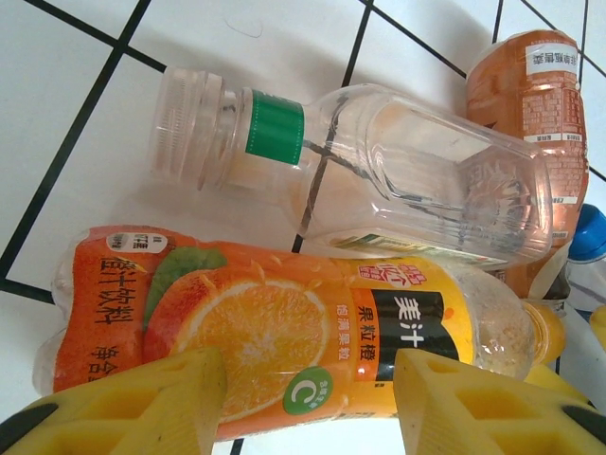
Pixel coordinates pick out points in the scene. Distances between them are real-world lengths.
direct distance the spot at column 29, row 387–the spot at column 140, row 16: 148 mm.
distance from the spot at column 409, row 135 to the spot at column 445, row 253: 48 mm.
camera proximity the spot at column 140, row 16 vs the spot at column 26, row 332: The spot at column 26, row 332.
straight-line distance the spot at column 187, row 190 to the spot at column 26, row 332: 74 mm.
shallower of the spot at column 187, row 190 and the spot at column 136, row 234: The spot at column 136, row 234.
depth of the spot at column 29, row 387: 123 mm.
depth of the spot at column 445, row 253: 147 mm.
